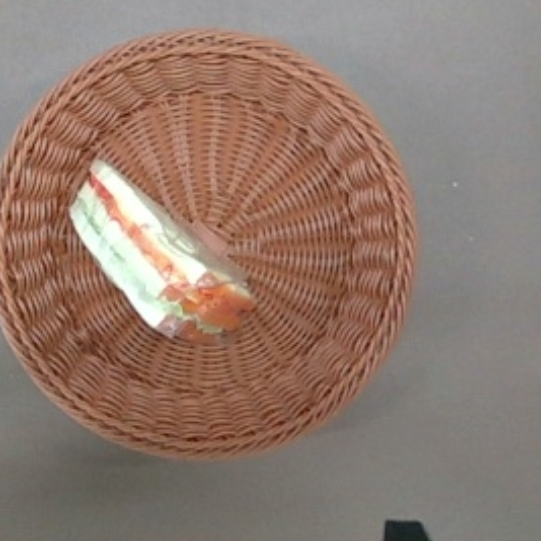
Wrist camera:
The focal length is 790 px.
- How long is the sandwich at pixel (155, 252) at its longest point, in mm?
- 142 mm
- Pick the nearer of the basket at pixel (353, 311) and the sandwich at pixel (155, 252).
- The sandwich
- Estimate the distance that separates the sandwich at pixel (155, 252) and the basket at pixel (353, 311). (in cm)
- 16.5 cm
